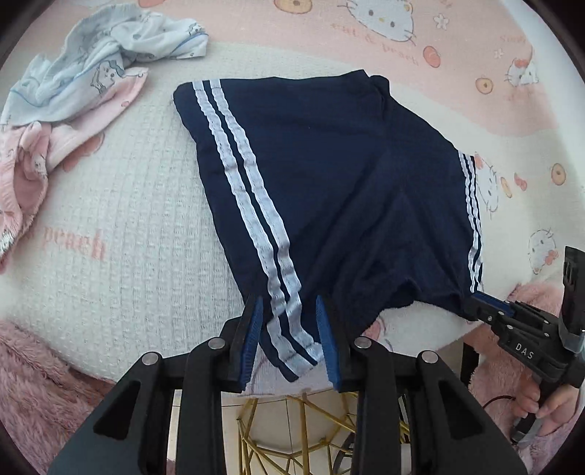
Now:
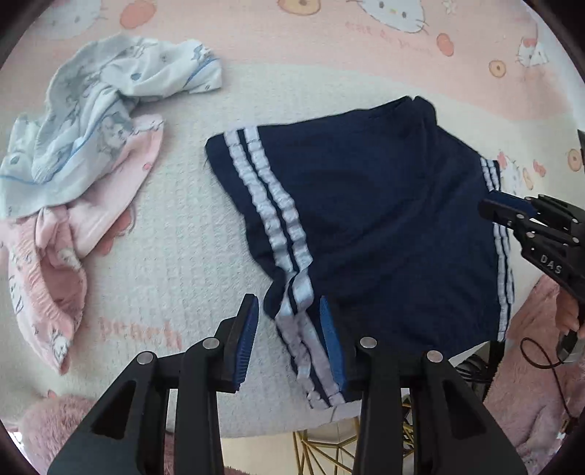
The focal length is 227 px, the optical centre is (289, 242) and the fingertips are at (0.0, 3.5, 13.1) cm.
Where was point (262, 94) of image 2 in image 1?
[237, 64]
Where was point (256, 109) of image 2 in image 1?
[228, 73]
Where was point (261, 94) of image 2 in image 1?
[237, 64]
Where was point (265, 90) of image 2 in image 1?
[241, 62]
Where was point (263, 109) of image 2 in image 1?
[234, 73]
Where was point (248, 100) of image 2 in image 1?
[224, 67]
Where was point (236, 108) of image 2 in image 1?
[211, 71]
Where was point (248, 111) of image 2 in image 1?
[221, 74]
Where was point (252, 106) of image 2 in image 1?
[226, 71]
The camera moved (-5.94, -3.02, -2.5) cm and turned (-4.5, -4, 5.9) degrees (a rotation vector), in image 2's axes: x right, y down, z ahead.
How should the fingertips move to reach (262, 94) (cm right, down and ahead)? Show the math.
Match in image 1: (237, 64)
Lens distortion: too large to triangulate
Depth by eye ≈ 24.6 cm
Right of the camera ≈ -3.5 cm
Down from the camera ≈ -19.1 cm
From the fingertips = (right, down, depth) - fingertips = (-3.5, -19.1, 24.6) - (0.0, 3.5, 13.1) = (-3.5, -22.6, 11.5) cm
Would closing now pinch that exact spot? no
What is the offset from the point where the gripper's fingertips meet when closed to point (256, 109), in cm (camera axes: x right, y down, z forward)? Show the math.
Match in image 1: (228, 73)
Lens distortion: too large to triangulate
Depth by eye ≈ 24.1 cm
Right of the camera ≈ -4.1 cm
Down from the camera ≈ -16.4 cm
From the fingertips = (right, down, depth) - fingertips = (-4.1, -16.4, 24.1) - (0.0, 3.5, 13.1) = (-4.1, -19.9, 11.0) cm
Would closing now pinch that exact spot? no
